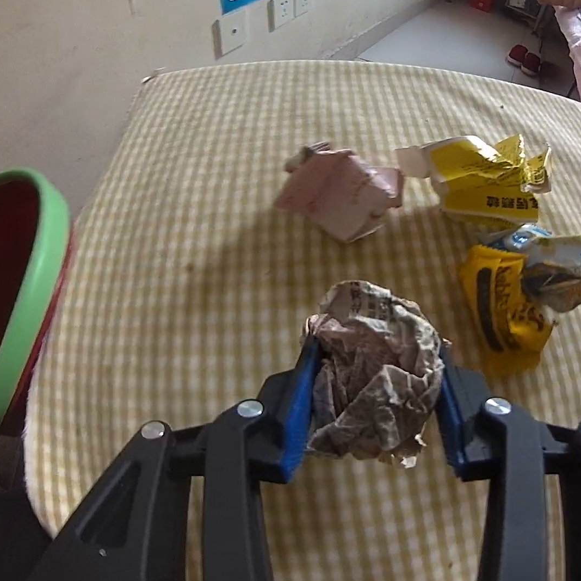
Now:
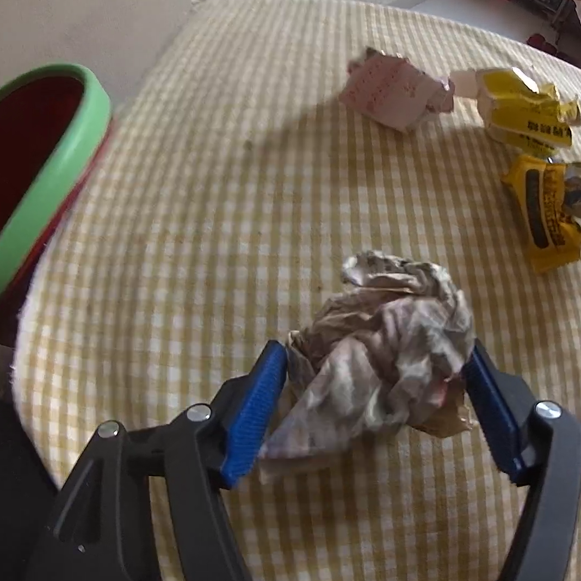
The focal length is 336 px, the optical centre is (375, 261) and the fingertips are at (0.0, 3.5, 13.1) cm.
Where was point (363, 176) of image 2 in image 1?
[302, 295]
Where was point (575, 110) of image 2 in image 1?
[543, 170]
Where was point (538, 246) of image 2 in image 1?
[494, 351]
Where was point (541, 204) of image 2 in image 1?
[492, 311]
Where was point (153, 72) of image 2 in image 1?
[104, 177]
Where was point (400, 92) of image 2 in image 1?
[341, 197]
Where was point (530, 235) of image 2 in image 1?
[485, 339]
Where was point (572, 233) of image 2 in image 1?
[529, 335]
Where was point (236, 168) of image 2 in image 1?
[180, 296]
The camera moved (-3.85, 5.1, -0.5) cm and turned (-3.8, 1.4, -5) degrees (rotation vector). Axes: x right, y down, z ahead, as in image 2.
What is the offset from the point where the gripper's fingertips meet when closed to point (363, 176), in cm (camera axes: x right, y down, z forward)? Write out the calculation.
In image 1: (302, 295)
Lens distortion: small
With the camera's turn undone = (302, 295) rotated by (3.8, -1.4, 5) degrees = (292, 266)
Parallax in y = 266 - 176 = 90 px
Pixels from centre = 266 - 261 = 5 px
Depth = (focal length × move down - pixels from centre × move ahead) / parallax = (336 × 5.1 - 5 × (-0.5)) / 90 = (1713.6 - (-2.5)) / 90 = 1716.1 / 90 = 19.1 cm
Right of the camera = (x - centre x) × depth / focal length = (363 - 375) × 19.1 / 336 = -0.7 cm
Down from the camera = (y - centre y) × depth / focal length = (176 - 261) × 19.1 / 336 = -4.8 cm
From the fingertips = (right, down, depth) - fingertips = (-0.7, -4.8, 19.1) - (0.0, 3.5, 13.1) = (-0.7, -8.3, 6.0) cm
Between the fingers? no
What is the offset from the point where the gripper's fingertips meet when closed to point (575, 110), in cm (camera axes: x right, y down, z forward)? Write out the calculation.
In image 1: (543, 170)
Lens distortion: too large to triangulate
Estimated depth ≈ 19.8 cm
Right of the camera ≈ 14.8 cm
Down from the camera ≈ -11.1 cm
From the fingertips = (right, down, depth) - fingertips = (14.8, -11.1, 19.8) - (0.0, 3.5, 13.1) = (14.8, -14.6, 6.7) cm
Between the fingers? no
